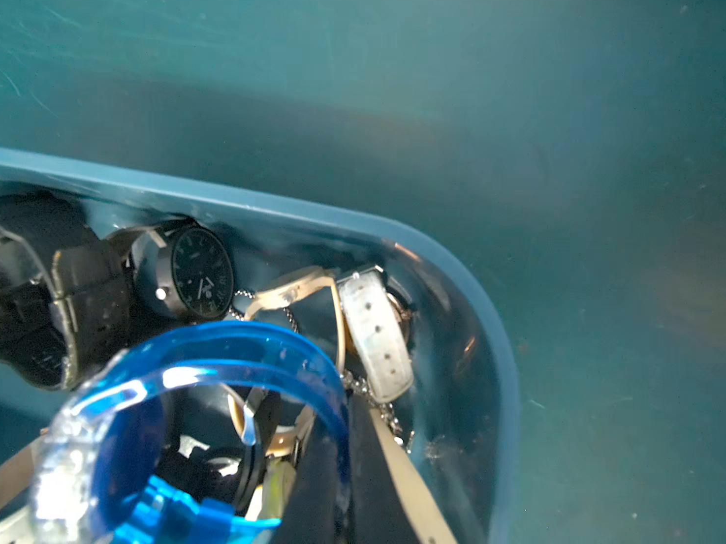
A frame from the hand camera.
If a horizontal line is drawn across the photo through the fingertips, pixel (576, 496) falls below it.
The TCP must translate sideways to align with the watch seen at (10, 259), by 12.6 centimetres to the left.
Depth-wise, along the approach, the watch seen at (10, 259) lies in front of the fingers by 4.8 centimetres.
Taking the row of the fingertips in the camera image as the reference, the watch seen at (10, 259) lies above it.
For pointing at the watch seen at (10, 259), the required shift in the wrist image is up.
